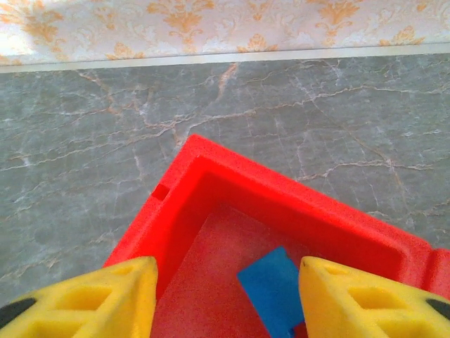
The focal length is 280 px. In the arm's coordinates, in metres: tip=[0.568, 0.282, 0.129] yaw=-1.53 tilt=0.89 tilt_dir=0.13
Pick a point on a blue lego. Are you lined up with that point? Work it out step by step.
Blue lego: pixel (269, 282)
Spot straight below the gripper: (242, 279)
Gap right in the image ≈ 0.015 m
Gap up in the image ≈ -0.002 m
Image right, in the arm's axes = (cos(yaw), sin(yaw)) = (cos(-1.53), sin(-1.53)) = (0.041, -0.999)
Image up, in the arm's axes = (-sin(yaw), cos(yaw)) = (0.999, 0.041)
Move = gap right * image right + gap up * image up = 0.015 * (0.041, -0.999) + (-0.002) * (0.999, 0.041) = (-0.001, -0.015) m
Target = tip + move = (0.568, 0.282) + (-0.001, -0.015) = (0.567, 0.267) m
Distance to move = sqrt((-0.001)^2 + (-0.015)^2) = 0.015 m
Lined up (within 0.02 m)? 0.015 < 0.02, so yes
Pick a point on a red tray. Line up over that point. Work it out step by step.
Red tray: pixel (219, 209)
Spot straight below the gripper: (242, 279)
Gap right in the image ≈ -0.018 m
Gap up in the image ≈ 0.050 m
Image right, in the arm's axes = (cos(yaw), sin(yaw)) = (cos(-1.53), sin(-1.53)) = (0.041, -0.999)
Image up, in the arm's axes = (-sin(yaw), cos(yaw)) = (0.999, 0.041)
Move = gap right * image right + gap up * image up = -0.018 * (0.041, -0.999) + 0.050 * (0.999, 0.041) = (0.049, 0.020) m
Target = tip + move = (0.568, 0.282) + (0.049, 0.020) = (0.617, 0.302) m
Distance to move = sqrt(0.049^2 + 0.020^2) = 0.053 m
Lined up to begin with (within 0.02 m)? 0.053 >= 0.02, so no
